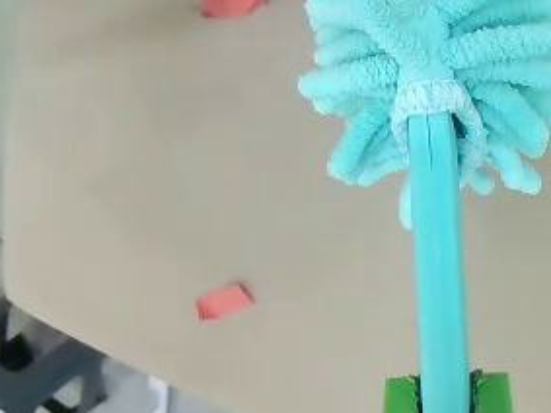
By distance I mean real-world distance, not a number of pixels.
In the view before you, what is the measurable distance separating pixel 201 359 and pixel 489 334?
0.794 feet

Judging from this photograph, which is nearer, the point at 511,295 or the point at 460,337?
the point at 460,337

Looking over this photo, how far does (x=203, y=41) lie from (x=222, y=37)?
16mm

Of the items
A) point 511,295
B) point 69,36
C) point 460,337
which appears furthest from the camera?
point 69,36

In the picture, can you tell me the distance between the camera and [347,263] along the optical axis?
49.3 cm

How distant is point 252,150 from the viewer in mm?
495

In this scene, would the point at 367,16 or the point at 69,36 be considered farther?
the point at 69,36

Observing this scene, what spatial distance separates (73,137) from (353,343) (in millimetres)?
276

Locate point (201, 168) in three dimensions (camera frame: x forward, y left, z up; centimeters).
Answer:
(51.7, 5.5, 2.8)

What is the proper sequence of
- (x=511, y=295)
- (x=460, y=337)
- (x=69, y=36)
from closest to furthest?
(x=460, y=337)
(x=511, y=295)
(x=69, y=36)

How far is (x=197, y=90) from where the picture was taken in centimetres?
49.8

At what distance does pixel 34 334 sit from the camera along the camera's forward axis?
6.569ft

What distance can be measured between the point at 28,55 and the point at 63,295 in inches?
8.42

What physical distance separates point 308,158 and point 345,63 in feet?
1.088

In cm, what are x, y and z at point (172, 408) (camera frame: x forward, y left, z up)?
(186.5, 29.2, -54.2)

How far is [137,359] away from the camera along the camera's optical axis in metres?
0.612

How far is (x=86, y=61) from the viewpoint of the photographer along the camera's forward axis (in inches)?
20.91

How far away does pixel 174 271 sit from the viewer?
559mm

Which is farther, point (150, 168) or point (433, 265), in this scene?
point (150, 168)

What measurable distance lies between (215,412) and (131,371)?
26.3 centimetres

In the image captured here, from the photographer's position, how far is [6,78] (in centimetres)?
173.0

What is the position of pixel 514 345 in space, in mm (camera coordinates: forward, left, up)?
(461, -163, -97)

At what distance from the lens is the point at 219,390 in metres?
0.584
